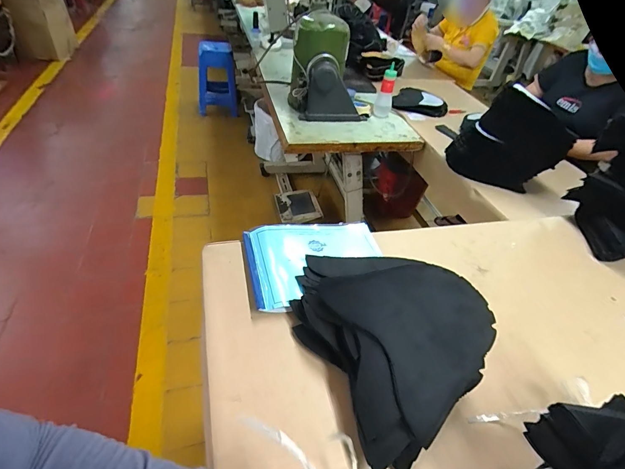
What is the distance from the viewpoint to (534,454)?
1.615 feet

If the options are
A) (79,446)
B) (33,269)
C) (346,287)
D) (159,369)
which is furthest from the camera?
(33,269)

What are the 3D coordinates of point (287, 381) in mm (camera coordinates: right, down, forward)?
(-39, 232, 525)

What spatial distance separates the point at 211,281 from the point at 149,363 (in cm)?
81.9

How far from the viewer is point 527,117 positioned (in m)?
0.967

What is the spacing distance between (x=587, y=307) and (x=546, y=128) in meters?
0.514

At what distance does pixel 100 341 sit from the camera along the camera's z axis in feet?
4.072

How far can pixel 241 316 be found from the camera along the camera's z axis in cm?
60.0

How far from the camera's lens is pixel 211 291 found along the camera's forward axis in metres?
0.625

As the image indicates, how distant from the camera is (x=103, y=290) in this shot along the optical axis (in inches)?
57.45

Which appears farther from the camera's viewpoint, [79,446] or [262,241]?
[262,241]

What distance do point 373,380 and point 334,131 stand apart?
3.100 feet

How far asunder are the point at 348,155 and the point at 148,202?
3.662ft

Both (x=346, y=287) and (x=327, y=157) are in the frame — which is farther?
(x=327, y=157)

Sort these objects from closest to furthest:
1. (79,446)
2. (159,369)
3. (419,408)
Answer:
(79,446), (419,408), (159,369)

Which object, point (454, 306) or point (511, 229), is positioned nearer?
point (454, 306)

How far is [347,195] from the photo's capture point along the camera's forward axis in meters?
1.531

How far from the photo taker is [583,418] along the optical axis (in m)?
0.405

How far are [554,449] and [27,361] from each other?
1.449m

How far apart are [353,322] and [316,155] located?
1700 mm

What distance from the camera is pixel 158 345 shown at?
50.54 inches

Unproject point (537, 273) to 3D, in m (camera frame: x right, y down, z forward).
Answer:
(0.510, 0.090, 0.784)

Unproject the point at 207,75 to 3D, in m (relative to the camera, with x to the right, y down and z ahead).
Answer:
(-0.769, -1.160, 2.478)
